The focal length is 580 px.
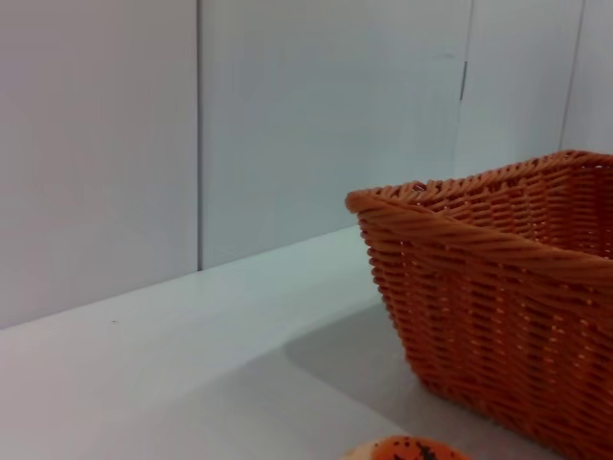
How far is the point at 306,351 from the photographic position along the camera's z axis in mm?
423

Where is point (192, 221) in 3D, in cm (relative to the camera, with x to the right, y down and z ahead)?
(-9.2, -0.9, 50.4)

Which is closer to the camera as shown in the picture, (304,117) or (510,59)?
(304,117)

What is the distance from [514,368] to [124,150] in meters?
0.306

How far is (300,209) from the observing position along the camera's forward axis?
1.945 feet

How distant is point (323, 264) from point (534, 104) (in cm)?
49.4

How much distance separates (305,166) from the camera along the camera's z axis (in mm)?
576

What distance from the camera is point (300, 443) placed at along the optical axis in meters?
0.334

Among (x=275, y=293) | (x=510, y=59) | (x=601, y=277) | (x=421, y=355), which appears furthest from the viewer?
(x=510, y=59)

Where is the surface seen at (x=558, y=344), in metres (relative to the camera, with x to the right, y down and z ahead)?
(0.130, 0.056, 0.296)

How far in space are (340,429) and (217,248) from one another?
23.4cm

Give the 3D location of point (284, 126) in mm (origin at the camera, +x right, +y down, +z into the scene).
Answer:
(-14, -98, 538)

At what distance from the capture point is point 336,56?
55.7 centimetres

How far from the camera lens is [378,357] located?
42.3cm

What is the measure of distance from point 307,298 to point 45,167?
23.1 cm

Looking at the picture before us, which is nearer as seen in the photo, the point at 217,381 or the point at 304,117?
the point at 217,381

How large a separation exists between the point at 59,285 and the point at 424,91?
446mm

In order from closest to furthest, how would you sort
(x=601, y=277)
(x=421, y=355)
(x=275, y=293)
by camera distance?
(x=601, y=277) → (x=421, y=355) → (x=275, y=293)

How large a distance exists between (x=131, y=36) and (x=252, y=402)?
0.264m

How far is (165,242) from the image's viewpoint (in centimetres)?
49.0

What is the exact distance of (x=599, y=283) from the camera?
0.874 ft

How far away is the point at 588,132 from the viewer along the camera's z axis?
1029mm

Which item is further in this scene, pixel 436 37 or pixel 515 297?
pixel 436 37
